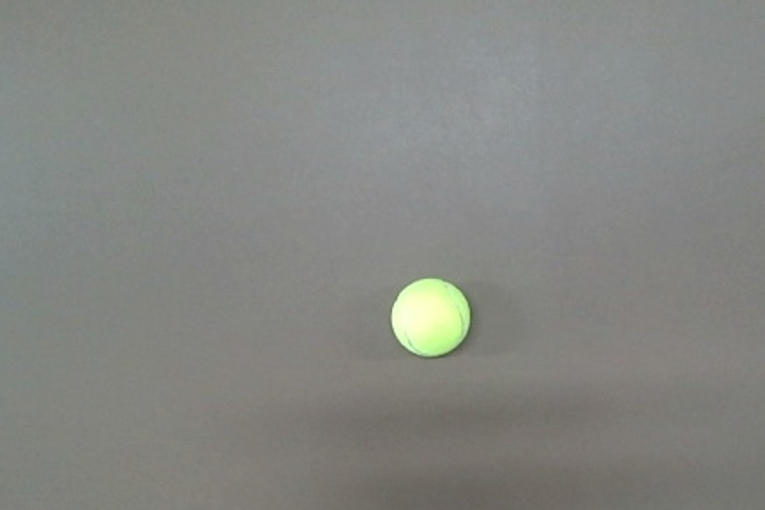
> Would the ball located at (430, 316) make it through a 4 cm-wide passage? Yes or no?
no
> The ball located at (430, 316) is how far from the camera? Tell me briefly.
Maybe 56.8 cm.
